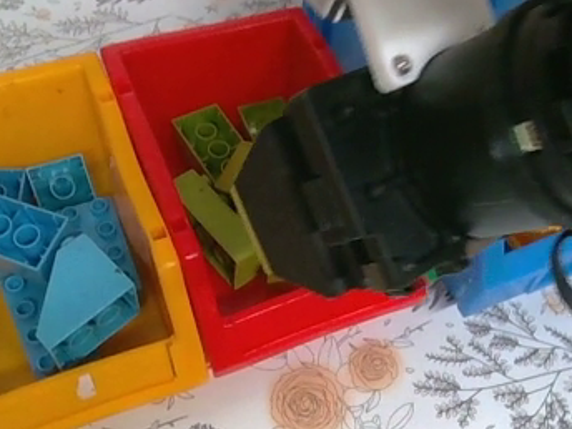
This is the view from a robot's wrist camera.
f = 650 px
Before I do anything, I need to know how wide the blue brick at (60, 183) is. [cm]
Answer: 3.1 centimetres
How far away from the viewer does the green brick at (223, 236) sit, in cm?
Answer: 34.5 centimetres
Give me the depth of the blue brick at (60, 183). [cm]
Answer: 36.4 centimetres
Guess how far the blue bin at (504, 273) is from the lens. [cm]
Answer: 32.4 centimetres
